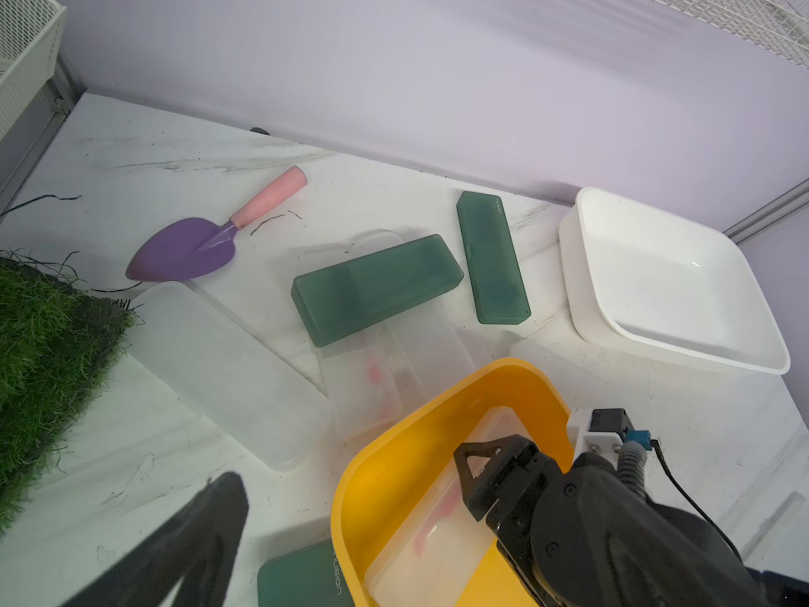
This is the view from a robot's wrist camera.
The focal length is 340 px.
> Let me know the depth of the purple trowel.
Roughly 373 mm.
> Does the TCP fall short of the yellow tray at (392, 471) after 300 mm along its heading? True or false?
false
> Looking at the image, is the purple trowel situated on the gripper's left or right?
Left.
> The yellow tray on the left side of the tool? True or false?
true
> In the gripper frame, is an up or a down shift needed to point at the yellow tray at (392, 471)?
Down.
